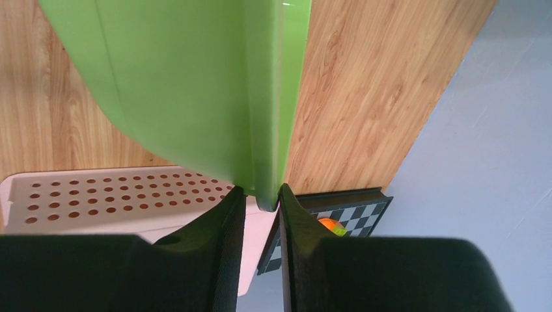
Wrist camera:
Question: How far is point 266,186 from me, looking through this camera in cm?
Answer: 12.4

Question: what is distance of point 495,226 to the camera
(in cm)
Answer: 50.4

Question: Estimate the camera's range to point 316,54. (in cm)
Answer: 36.9

